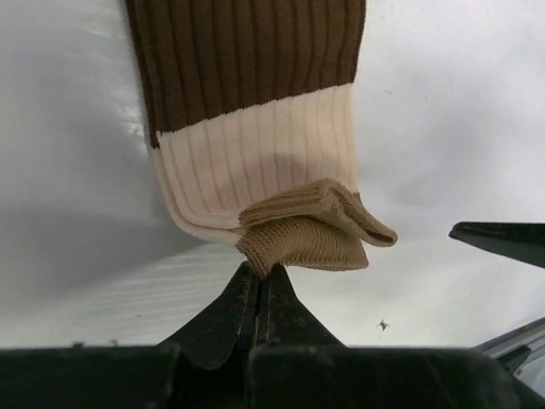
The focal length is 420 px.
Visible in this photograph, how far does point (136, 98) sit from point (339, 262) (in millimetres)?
84

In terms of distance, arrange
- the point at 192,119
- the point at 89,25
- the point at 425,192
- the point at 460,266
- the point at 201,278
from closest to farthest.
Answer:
1. the point at 89,25
2. the point at 192,119
3. the point at 201,278
4. the point at 425,192
5. the point at 460,266

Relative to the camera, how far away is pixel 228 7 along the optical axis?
11.8cm

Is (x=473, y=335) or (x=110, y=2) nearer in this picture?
(x=110, y=2)

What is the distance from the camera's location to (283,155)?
0.145m

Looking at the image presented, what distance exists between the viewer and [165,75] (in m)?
0.117

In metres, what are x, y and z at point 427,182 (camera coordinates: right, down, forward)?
(0.085, -0.012, 0.225)

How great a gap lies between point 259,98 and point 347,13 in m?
0.042

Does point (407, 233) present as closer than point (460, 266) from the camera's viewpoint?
Yes

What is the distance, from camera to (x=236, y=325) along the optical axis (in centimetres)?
8.7

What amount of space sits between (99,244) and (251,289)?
0.055 meters

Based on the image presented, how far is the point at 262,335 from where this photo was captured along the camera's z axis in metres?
0.082

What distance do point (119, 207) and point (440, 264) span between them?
0.224m

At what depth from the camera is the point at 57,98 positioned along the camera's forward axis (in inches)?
4.24

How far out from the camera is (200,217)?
0.432 ft

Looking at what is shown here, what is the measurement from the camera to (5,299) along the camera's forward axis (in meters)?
0.123

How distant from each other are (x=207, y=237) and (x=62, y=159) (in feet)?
0.153

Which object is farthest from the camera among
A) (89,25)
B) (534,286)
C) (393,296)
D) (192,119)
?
(534,286)

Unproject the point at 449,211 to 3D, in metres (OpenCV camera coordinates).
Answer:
(0.108, 0.004, 0.252)

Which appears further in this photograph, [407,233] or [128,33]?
[407,233]

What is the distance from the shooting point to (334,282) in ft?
0.711

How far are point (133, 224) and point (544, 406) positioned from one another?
1.636 feet

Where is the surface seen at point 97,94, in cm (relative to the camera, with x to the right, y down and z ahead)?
(-4.7, -2.9, 11.3)
